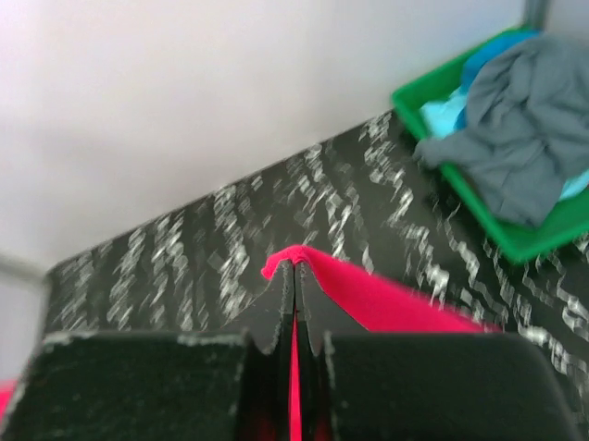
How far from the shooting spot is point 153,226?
0.829 metres

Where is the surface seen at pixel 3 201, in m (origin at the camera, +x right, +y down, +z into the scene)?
(-0.560, -0.037, 0.695)

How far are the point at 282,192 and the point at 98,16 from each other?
0.404 metres

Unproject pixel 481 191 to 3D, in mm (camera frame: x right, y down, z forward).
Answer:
(269, -41, 517)

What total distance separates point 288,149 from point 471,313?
18.06 inches

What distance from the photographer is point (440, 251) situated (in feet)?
1.812

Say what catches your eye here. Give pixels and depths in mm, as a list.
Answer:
- slate grey t-shirt [521,155]: 489 mm
- green bin [517,240]: 503 mm
- teal t-shirt [443,113]: 608 mm

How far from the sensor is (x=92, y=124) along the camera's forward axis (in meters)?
0.600

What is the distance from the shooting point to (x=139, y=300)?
74.2cm

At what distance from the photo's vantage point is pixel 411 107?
65.9 cm

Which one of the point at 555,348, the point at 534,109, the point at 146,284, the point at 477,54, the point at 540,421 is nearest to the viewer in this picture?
the point at 540,421

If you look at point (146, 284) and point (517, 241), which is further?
point (146, 284)

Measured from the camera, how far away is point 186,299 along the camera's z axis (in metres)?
0.697

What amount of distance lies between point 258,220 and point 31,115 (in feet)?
1.335

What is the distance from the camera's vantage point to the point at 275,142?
0.731m

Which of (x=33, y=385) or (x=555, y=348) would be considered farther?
(x=555, y=348)

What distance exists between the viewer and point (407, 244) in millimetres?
578

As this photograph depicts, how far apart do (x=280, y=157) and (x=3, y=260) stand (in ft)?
2.257
